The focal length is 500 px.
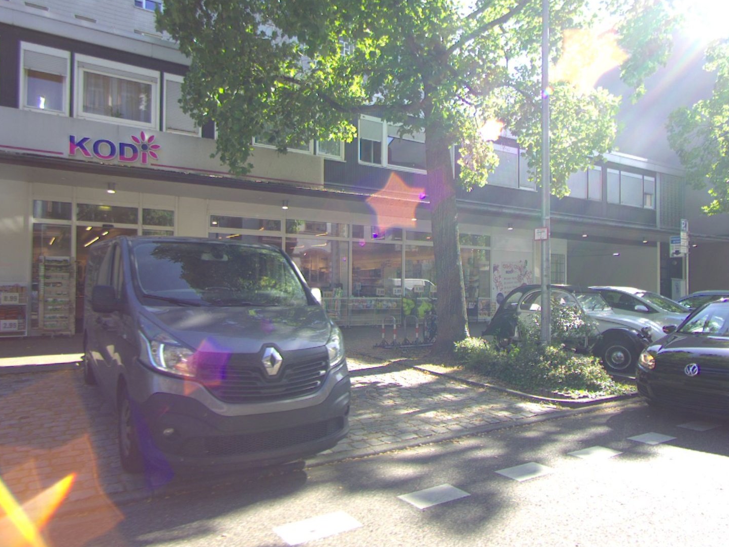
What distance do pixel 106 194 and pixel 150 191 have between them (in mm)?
1048

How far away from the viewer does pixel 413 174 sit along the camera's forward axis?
1736 centimetres

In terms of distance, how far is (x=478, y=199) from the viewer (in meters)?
19.2

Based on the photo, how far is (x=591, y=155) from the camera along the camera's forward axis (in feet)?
34.3

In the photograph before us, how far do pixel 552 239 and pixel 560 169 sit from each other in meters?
11.5

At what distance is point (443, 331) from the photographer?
9754 millimetres

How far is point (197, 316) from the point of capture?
3.71m

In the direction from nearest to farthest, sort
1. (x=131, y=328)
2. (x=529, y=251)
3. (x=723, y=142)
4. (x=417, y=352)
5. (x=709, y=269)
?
(x=131, y=328) < (x=417, y=352) < (x=723, y=142) < (x=529, y=251) < (x=709, y=269)

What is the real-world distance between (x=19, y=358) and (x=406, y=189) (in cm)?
1248

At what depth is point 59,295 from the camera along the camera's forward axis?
10.6m

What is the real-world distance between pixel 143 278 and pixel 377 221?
459 inches

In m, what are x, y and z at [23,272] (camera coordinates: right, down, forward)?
(-7.75, -0.01, 10.75)

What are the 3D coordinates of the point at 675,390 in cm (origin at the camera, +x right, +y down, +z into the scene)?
(351, 128, 599)

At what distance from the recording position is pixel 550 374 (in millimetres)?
7439

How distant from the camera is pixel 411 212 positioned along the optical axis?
1598cm

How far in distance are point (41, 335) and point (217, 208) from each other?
17.0ft

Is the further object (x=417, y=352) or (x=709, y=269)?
(x=709, y=269)

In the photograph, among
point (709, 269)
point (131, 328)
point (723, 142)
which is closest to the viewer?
point (131, 328)

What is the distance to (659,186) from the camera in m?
26.8

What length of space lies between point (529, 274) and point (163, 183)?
1492cm

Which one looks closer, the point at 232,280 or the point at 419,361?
the point at 232,280

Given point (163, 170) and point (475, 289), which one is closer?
point (163, 170)

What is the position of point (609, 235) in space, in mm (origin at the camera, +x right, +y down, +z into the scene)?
(11265, -1694, 24108)
